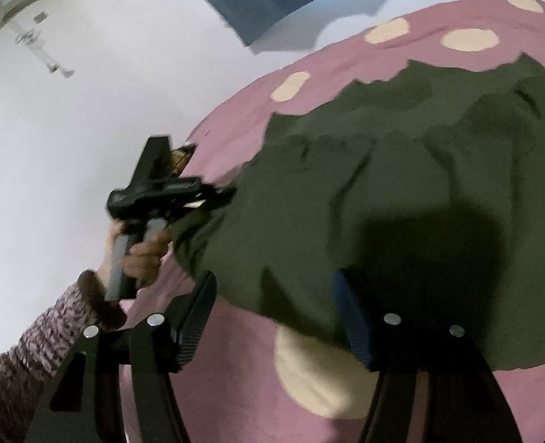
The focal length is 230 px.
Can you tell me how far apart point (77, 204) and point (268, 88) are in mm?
879

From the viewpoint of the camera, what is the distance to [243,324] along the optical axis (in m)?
0.241

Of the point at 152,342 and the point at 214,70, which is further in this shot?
the point at 214,70

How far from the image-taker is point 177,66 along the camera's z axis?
0.891 metres

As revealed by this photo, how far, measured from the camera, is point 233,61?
807mm

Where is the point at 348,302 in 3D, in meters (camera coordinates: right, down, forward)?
(0.031, 0.033, 0.090)

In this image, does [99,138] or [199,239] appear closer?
[199,239]

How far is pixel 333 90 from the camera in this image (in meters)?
0.384

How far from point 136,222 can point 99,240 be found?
31.69 inches

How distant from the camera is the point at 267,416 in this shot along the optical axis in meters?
0.160

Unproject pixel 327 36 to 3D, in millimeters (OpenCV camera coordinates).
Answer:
(181, -616, 596)

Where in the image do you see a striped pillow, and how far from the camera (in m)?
(179, 155), 0.723 m

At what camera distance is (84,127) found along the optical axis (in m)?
0.743

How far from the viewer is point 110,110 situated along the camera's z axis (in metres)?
0.835

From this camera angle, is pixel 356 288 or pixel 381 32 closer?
pixel 356 288

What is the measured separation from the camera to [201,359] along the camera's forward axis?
246 millimetres

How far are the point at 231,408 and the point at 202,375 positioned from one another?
0.063 metres

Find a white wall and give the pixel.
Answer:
[65,121]

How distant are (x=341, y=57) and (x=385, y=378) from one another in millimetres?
584
